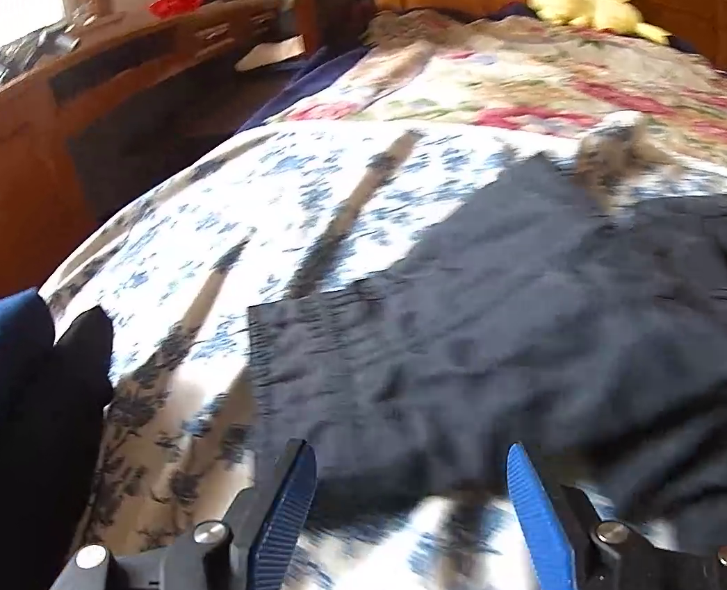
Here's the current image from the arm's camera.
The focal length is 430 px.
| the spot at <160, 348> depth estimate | 245 mm |
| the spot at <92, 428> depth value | 190 mm |
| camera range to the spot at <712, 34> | 1012 mm |
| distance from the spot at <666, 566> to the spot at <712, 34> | 1951 mm |
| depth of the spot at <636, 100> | 657 mm |
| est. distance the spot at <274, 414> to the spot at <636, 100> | 868 mm |
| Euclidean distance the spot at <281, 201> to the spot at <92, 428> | 246 mm |
